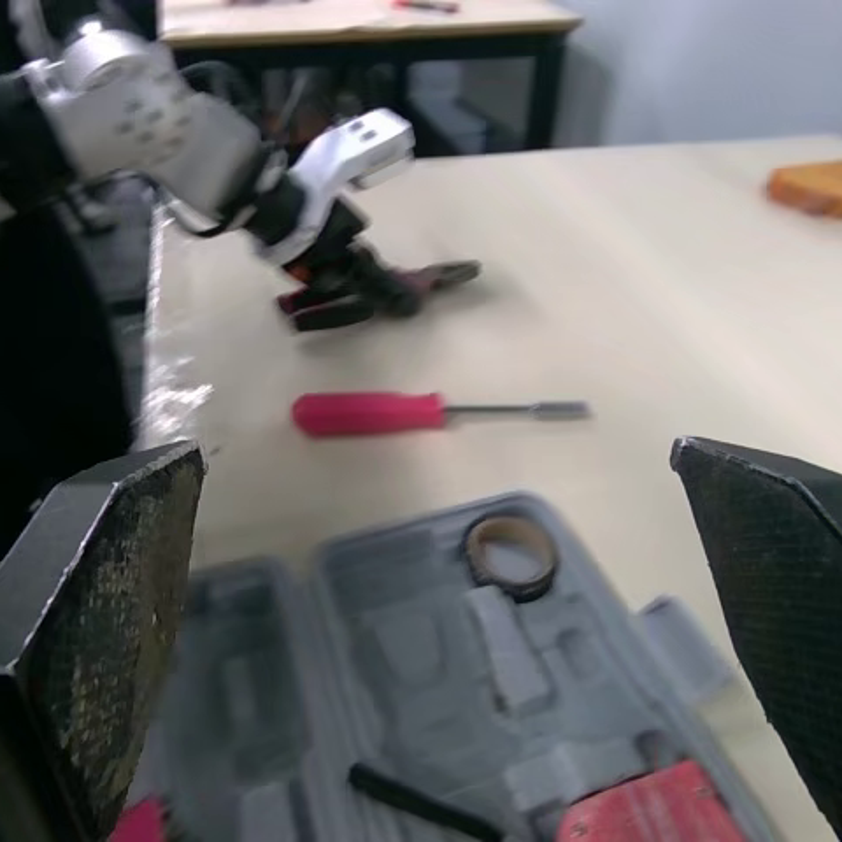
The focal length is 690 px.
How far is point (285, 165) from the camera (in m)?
0.416
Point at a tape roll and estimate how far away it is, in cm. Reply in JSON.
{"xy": [520, 534], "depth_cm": 32.2}
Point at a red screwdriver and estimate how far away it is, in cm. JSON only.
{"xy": [344, 413], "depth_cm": 38.8}
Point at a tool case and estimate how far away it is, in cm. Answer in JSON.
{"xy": [363, 662], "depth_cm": 27.1}
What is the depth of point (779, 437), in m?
0.403
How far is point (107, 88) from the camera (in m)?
0.333
